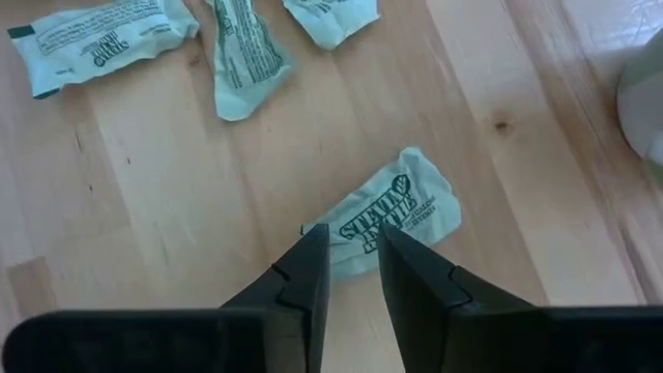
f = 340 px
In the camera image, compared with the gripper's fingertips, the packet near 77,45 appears higher.
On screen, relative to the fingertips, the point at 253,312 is lower.
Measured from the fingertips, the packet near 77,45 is 11.6 cm away.
